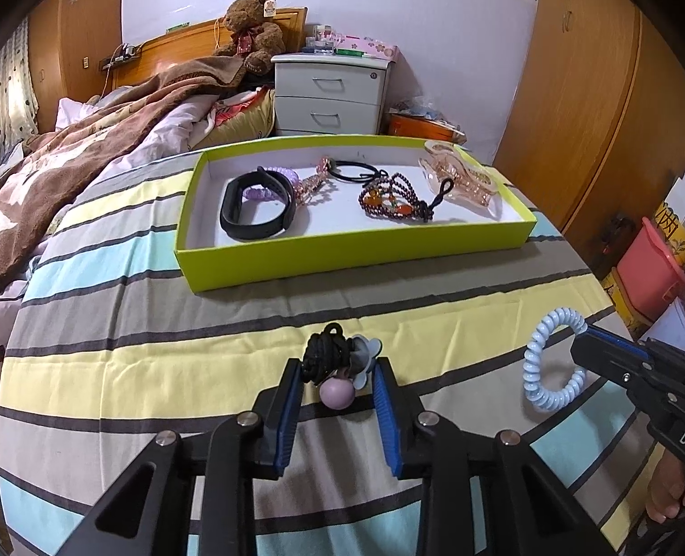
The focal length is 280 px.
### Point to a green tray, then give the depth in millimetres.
354,255, 170mm

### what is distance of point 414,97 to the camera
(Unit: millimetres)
1059

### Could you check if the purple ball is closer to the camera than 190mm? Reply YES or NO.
YES.

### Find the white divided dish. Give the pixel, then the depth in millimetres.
Not in the image.

